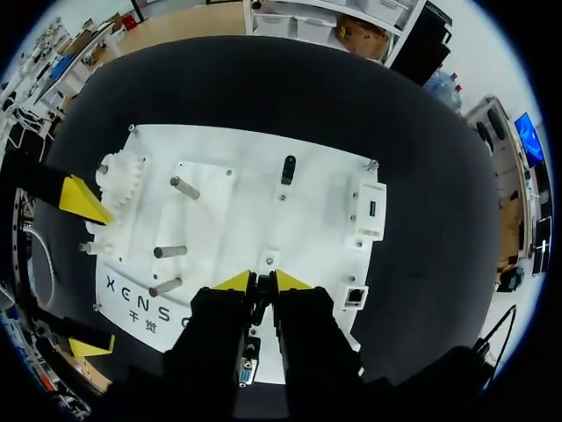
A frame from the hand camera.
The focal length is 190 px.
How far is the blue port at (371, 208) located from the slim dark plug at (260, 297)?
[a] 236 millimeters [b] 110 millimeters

[b]

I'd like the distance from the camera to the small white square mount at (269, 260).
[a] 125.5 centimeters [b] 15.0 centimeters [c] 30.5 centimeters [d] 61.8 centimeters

[b]

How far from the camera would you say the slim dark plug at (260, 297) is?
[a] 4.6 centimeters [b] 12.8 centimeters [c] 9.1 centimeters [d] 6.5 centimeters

[c]

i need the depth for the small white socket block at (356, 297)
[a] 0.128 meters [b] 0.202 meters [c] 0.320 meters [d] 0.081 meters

[a]

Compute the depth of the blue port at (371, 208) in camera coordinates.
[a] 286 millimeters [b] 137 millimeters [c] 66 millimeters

[b]

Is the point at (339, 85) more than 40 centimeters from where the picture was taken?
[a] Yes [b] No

[b]

